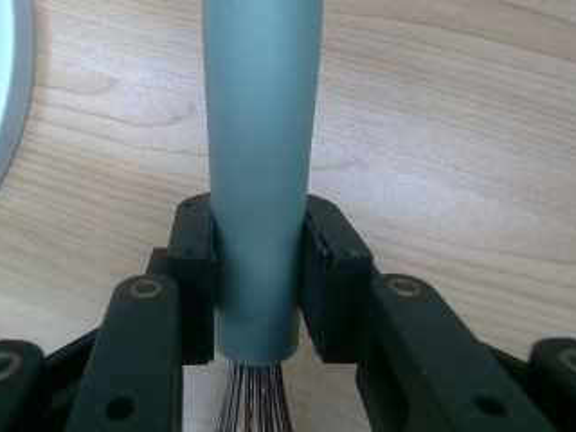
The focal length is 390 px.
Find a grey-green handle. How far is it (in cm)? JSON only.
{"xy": [261, 33], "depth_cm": 7.1}
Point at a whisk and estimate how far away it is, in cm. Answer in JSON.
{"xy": [254, 382], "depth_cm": 9.9}
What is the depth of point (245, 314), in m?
0.09
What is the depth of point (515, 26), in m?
0.14
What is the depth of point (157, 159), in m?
0.15
